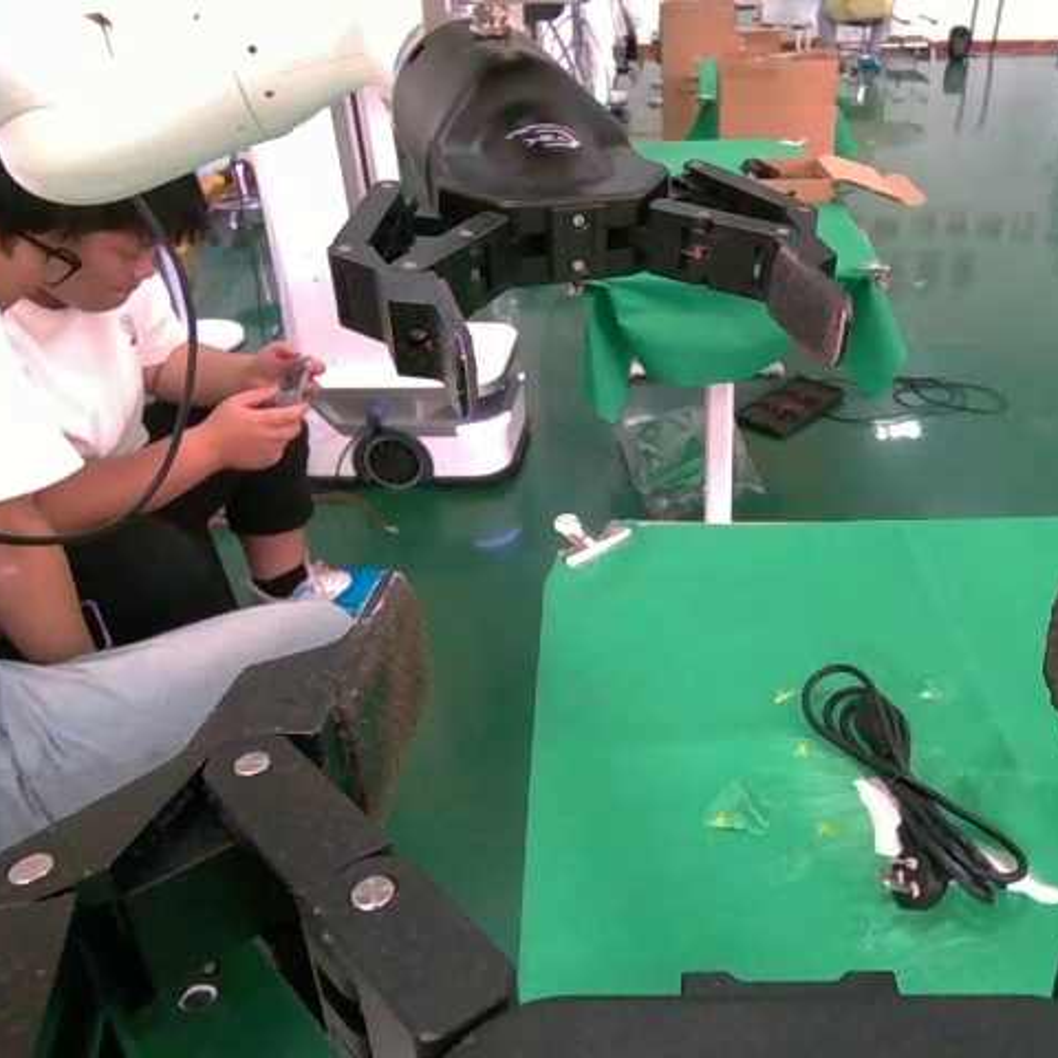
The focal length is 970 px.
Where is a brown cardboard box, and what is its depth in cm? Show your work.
Pixel: (776, 87)
Opposite edges: (721, 103), (836, 103)
Size in pixels = 836 - 721 = 115 px
Real size ≈ 31.6 cm
Distance from the camera = focal length * real size / size in pixels = 970 * 31.6 / 115 = 266.5 cm
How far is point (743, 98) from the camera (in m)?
2.628
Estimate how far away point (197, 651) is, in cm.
99.8
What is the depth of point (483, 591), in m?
2.162
